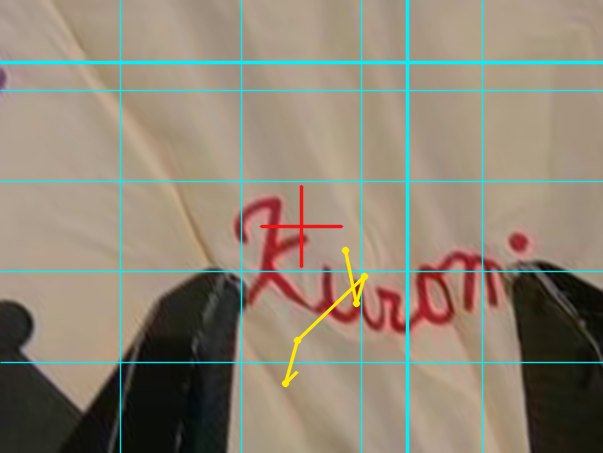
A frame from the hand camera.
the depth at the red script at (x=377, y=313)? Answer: 0.320 m
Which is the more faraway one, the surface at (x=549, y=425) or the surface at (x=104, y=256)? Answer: The surface at (x=104, y=256)
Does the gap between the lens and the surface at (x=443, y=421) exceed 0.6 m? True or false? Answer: False
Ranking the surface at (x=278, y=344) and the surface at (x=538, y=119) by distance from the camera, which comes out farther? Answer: The surface at (x=538, y=119)
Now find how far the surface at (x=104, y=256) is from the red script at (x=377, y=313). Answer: 0.098 m
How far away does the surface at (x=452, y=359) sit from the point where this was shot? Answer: 0.313 m
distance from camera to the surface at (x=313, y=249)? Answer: 0.332 m
